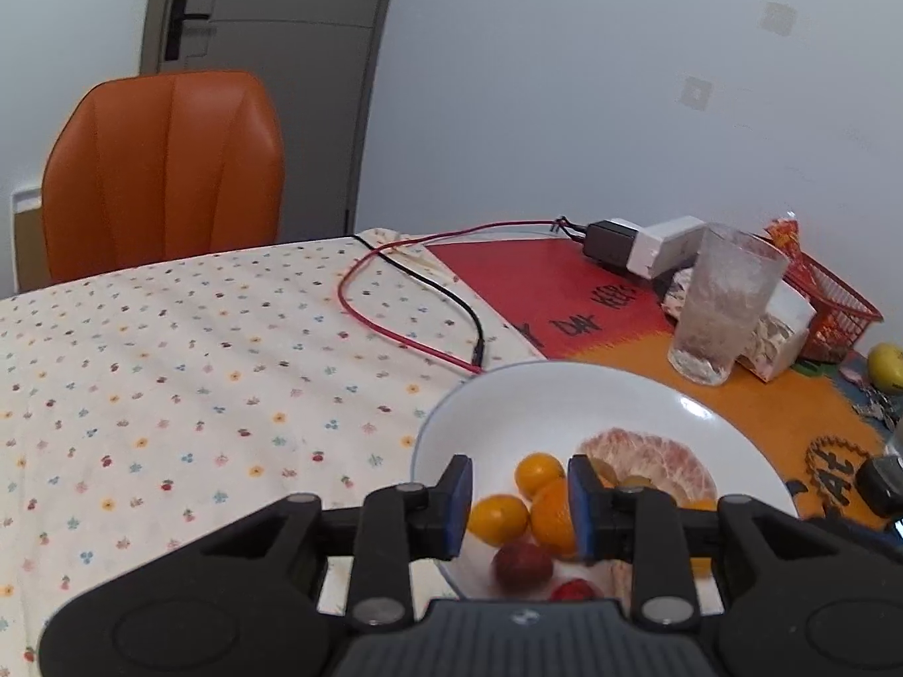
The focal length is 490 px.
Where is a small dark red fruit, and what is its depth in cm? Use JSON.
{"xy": [576, 584], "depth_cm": 19.5}
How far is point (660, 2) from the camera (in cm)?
73.0
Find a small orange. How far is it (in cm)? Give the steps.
Location: (538, 468)
Edges: (517, 486), (556, 458)
Apparent size = sqrt((556 - 517)**2 + (486 - 458)**2) = 48 px
Actual size ~ 2.5 cm
Distance from the camera = focal length * actual size / apparent size = 490 * 2.5 / 48 = 25.5 cm
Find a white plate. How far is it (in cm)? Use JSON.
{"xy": [513, 411], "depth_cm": 28.6}
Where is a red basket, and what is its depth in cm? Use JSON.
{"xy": [845, 312], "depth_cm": 47.1}
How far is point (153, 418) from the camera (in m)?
0.234
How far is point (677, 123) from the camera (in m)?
0.781
